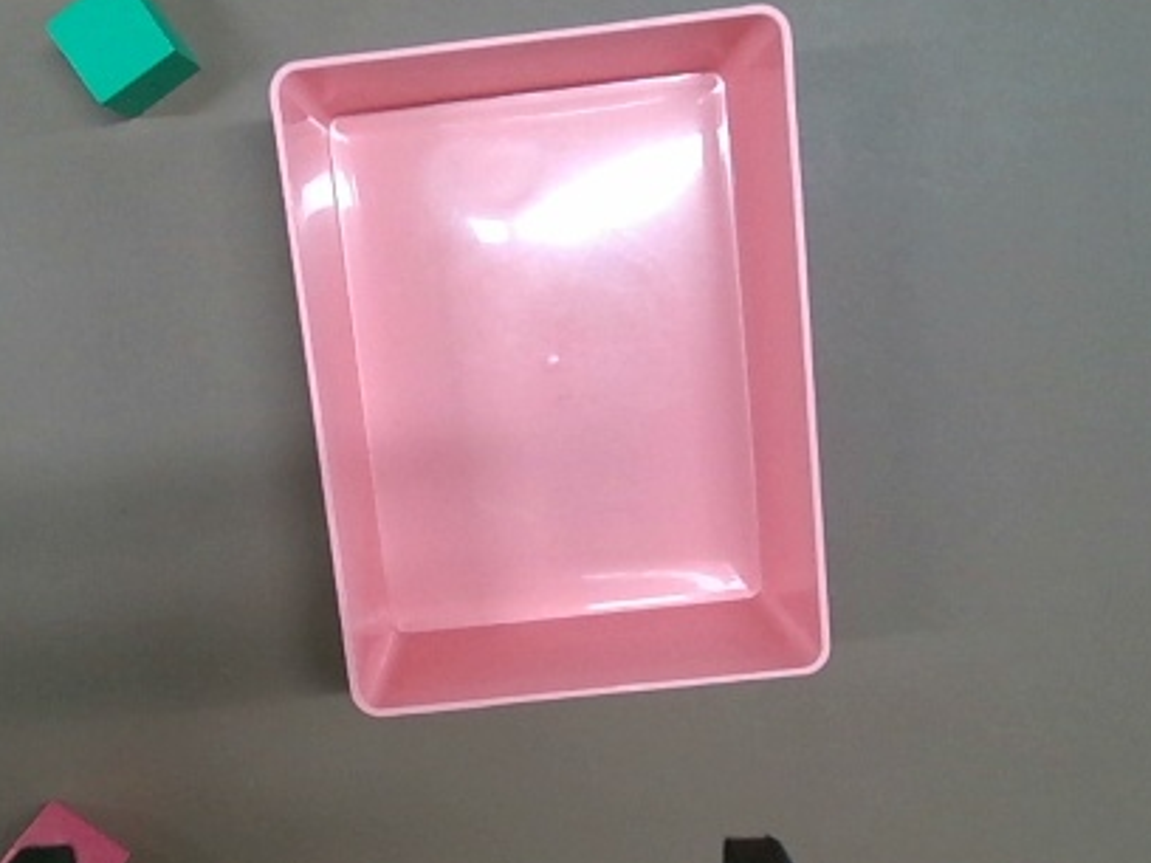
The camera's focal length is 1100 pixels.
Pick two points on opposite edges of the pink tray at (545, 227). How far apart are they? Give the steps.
Physical size ≈ 24.5 cm
Opposite edges: (312, 392), (808, 336)
Apparent size = √((808 − 312)² + (392 − 336)²) = 499 px
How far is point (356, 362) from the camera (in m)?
0.63
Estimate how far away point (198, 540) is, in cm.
64.5
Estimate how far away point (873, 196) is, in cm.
60.1
